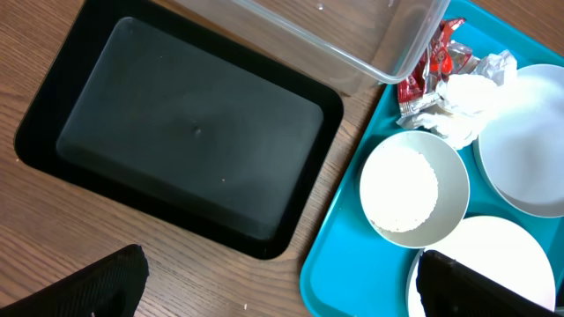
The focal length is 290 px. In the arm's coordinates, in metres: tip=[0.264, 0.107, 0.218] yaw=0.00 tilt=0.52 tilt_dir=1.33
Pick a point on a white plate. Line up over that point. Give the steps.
White plate: at (520, 144)
Where the gripper would land: (254, 199)
Offset right in the picture ≈ 0.332 m
Offset up in the picture ≈ 0.068 m
Picture right, in the arm's axes = (cos(yaw), sin(yaw)) = (cos(0.00), sin(0.00)) = (1.000, 0.000)
Picture up, in the arm's axes = (-sin(yaw), cos(yaw)) = (0.000, 1.000)
Move = offset right × picture right + offset up × picture up = 0.332 × (1.000, 0.000) + 0.068 × (0.000, 1.000) = (0.332, 0.068) m
Goal = tip + move = (0.264, 0.107) + (0.332, 0.068) = (0.596, 0.175) m
Distance to move = √(0.332² + 0.068²) = 0.339 m
Lined up before the move (within 0.02 m)? 0.339 ≥ 0.02, so no
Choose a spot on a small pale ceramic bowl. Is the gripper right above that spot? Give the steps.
Small pale ceramic bowl: at (443, 158)
Where the gripper would land: (254, 199)
Offset right in the picture ≈ 0.205 m
Offset up in the picture ≈ 0.046 m
Picture right, in the arm's axes = (cos(yaw), sin(yaw)) = (cos(0.00), sin(0.00)) = (1.000, 0.000)
Picture up, in the arm's axes = (-sin(yaw), cos(yaw)) = (0.000, 1.000)
Move = offset right × picture right + offset up × picture up = 0.205 × (1.000, 0.000) + 0.046 × (0.000, 1.000) = (0.205, 0.046) m
Goal = tip + move = (0.264, 0.107) + (0.205, 0.046) = (0.469, 0.153) m
Distance to move = √(0.205² + 0.046²) = 0.210 m
Lined up (within 0.02 m)? 0.210 ≥ 0.02, so no
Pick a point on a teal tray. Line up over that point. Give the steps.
Teal tray: at (353, 278)
Where the gripper would land: (254, 199)
Offset right in the picture ≈ 0.115 m
Offset up in the picture ≈ -0.091 m
Picture right, in the arm's axes = (cos(yaw), sin(yaw)) = (cos(0.00), sin(0.00)) = (1.000, 0.000)
Picture up, in the arm's axes = (-sin(yaw), cos(yaw)) = (0.000, 1.000)
Move = offset right × picture right + offset up × picture up = 0.115 × (1.000, 0.000) + (-0.091) × (0.000, 1.000) = (0.115, -0.091) m
Goal = tip + move = (0.264, 0.107) + (0.115, -0.091) = (0.379, 0.016) m
Distance to move = √(0.115² + (-0.091)²) = 0.147 m
Lined up before the move (within 0.02 m)? 0.147 ≥ 0.02, so no
